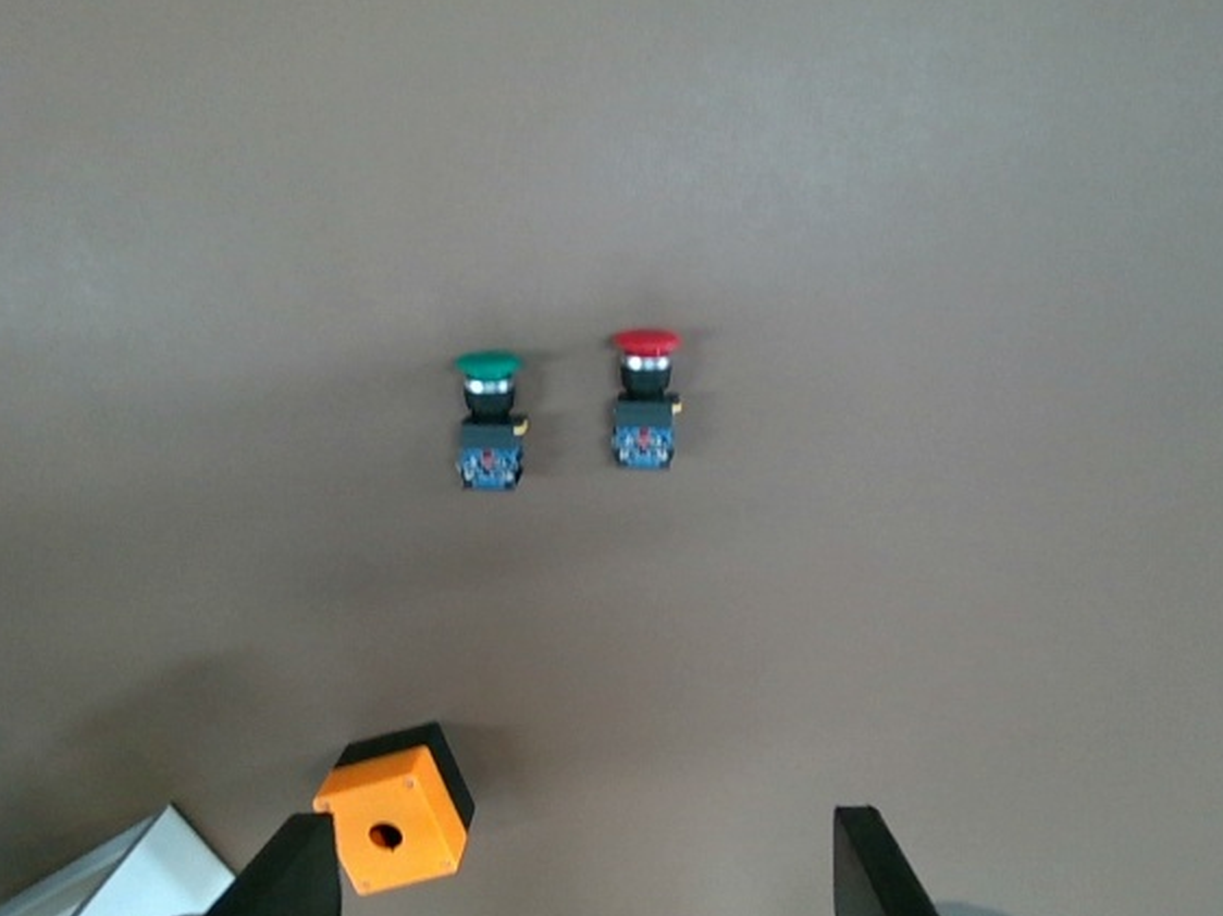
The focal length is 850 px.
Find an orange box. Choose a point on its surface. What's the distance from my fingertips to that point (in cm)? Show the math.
Where the fingertips would meet: pixel (587, 823), depth ≈ 16.4 cm
Orange box: pixel (399, 801), depth ≈ 53.3 cm
Forward = object depth - fingertip depth = 53.3 - 16.4 = 36.9 cm
Right of the fingertips ≈ -14.4 cm
Down from the fingertips ≈ 12.1 cm
Straight-line distance = √(forward² + right² + down²) = √(36.9² + (-14.4)² + 12.1²) = 41.4 cm
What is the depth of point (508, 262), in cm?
49.0
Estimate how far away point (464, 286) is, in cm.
49.5
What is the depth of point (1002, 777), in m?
0.596
